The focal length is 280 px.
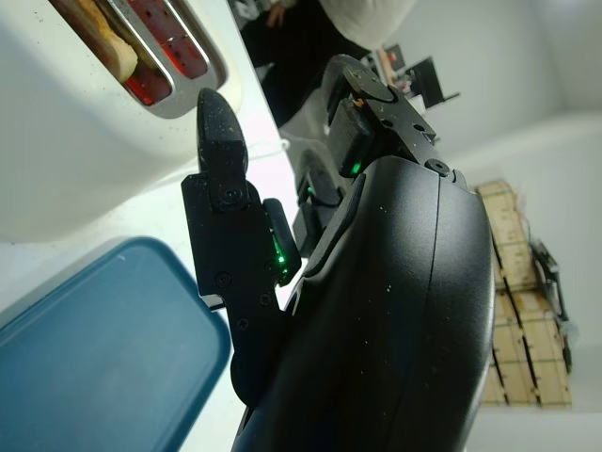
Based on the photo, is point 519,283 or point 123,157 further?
point 519,283

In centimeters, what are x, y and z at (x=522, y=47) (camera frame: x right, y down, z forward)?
(243.2, -181.7, 288.8)

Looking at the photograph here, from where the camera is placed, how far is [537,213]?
2801mm

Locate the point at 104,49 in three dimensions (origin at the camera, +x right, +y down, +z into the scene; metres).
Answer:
(-0.079, -0.073, 0.119)

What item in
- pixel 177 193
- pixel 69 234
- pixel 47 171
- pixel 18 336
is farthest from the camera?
pixel 177 193

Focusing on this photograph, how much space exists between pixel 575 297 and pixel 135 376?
3.97 metres

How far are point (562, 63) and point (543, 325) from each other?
267.2 centimetres

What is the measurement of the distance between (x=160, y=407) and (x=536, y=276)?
12.029 ft

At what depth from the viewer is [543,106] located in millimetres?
2959

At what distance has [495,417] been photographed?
2.91 metres

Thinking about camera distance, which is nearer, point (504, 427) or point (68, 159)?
point (68, 159)

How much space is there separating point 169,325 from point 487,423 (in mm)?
3996

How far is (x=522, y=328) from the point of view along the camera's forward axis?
2821 millimetres

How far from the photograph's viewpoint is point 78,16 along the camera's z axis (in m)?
0.11

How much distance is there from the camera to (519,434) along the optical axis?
2696 mm

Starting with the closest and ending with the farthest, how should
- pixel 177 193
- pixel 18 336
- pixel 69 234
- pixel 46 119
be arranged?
1. pixel 46 119
2. pixel 18 336
3. pixel 69 234
4. pixel 177 193

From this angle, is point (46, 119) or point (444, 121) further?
point (444, 121)

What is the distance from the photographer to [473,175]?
3059mm

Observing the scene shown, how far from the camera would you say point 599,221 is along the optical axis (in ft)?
8.60

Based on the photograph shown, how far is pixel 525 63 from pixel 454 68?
67.0cm

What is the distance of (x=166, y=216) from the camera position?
0.29 meters

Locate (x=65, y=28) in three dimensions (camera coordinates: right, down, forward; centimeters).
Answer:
(-8.1, -6.9, 9.9)

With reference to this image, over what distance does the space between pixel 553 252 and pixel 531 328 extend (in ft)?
2.57
